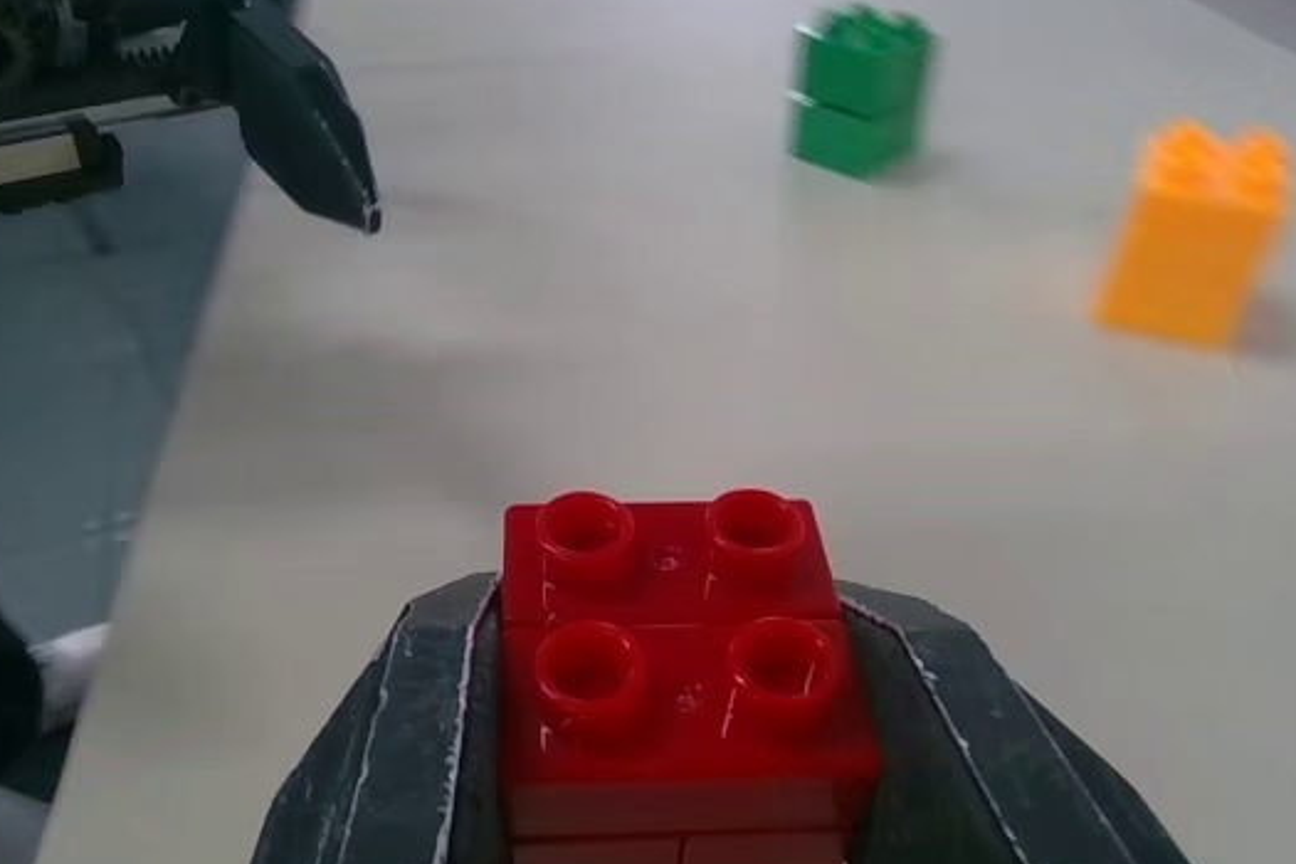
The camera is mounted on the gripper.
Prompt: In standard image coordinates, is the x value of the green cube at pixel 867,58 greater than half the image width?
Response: yes

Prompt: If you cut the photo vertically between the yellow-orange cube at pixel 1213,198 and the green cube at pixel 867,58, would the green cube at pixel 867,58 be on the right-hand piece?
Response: no

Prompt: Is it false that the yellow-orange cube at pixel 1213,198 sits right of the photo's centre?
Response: no

